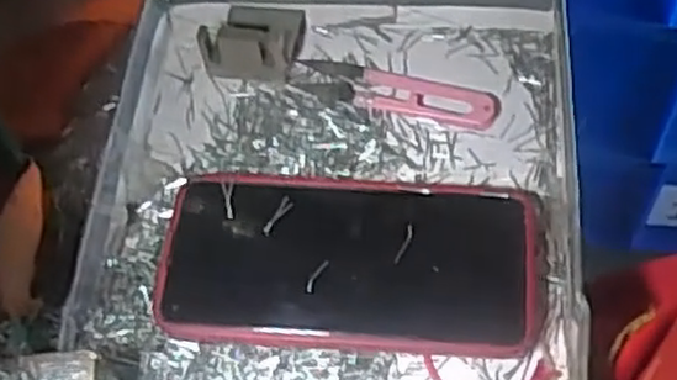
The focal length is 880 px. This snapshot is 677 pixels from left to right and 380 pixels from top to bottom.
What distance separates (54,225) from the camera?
409mm

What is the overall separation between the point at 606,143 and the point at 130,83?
588mm

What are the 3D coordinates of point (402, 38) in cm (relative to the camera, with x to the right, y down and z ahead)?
(3.4, -7.9, 46.1)

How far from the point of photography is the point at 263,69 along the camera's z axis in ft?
1.463

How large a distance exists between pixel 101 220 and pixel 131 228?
20 millimetres

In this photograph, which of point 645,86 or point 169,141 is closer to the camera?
point 169,141

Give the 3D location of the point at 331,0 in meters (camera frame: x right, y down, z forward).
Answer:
(-0.004, -0.099, 0.461)

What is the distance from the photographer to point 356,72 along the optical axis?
450 millimetres

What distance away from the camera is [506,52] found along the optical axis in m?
0.450

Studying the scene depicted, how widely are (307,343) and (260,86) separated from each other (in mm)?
143

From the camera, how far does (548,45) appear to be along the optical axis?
45.1 centimetres

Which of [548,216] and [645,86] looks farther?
[645,86]

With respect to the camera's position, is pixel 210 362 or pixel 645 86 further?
pixel 645 86

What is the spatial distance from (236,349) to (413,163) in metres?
0.122

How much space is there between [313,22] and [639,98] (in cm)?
45.2

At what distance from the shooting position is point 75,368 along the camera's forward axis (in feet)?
1.028

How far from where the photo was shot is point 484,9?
0.452m

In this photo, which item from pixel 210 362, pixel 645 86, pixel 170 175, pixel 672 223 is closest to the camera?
pixel 210 362

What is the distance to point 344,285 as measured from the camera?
1.244 ft

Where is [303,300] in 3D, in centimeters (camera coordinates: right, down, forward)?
(-1.4, 4.7, 37.5)

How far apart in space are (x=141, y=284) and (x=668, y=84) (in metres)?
0.567

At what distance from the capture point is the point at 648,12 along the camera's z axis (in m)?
0.665

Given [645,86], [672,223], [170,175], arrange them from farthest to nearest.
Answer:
[672,223]
[645,86]
[170,175]
